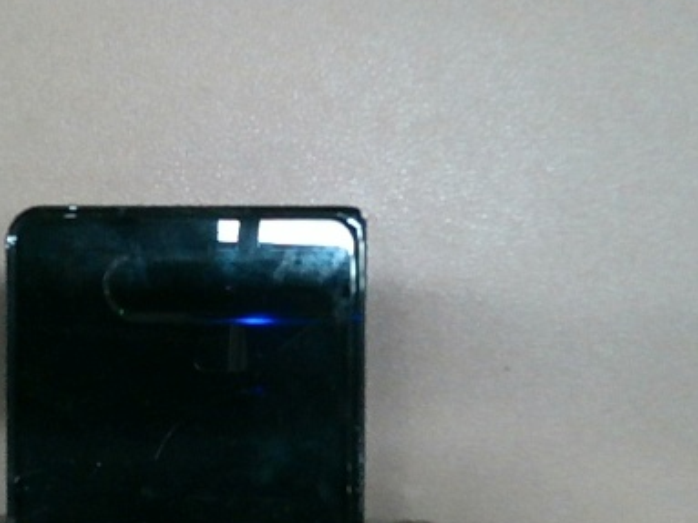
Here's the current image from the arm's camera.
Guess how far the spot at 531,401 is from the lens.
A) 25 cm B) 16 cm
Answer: B
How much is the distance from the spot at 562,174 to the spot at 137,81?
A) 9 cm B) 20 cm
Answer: A
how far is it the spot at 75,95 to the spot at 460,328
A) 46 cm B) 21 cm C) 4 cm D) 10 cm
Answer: D
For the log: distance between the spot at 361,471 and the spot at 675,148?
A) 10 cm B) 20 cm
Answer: A
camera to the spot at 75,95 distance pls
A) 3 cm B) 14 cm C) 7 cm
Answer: B
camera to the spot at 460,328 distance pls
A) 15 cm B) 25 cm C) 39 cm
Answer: A
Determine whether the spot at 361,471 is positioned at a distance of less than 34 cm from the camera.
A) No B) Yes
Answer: B
